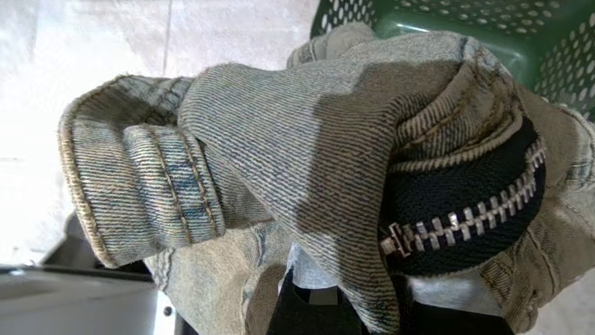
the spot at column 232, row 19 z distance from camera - 96.8cm
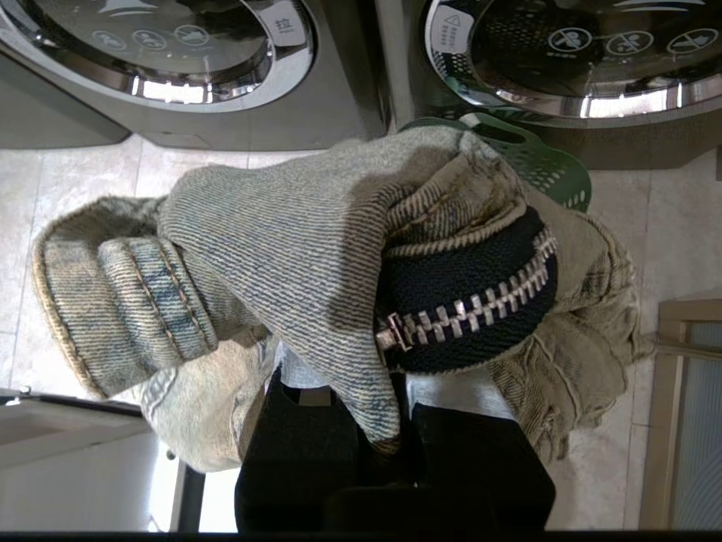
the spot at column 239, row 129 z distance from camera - 110.3cm
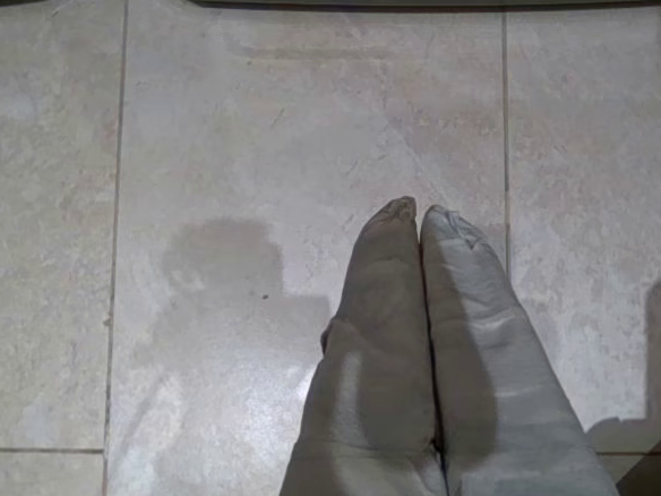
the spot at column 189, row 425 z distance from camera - 62.2cm
